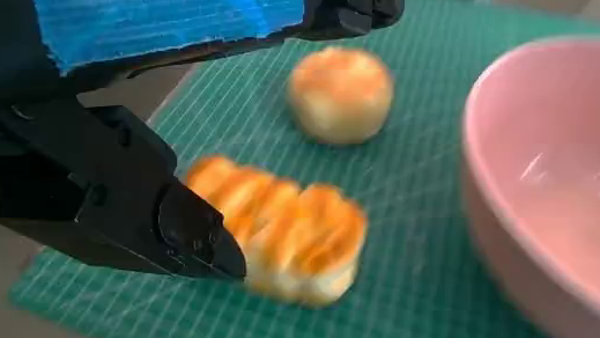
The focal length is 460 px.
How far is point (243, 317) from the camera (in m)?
0.240
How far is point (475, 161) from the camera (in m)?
0.204
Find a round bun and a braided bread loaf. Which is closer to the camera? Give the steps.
Round bun: pixel (339, 89), depth: about 31.6 cm
Braided bread loaf: pixel (301, 239), depth: about 23.6 cm
Comparison: 23.6 < 31.6
Closer: braided bread loaf
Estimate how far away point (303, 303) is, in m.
0.246
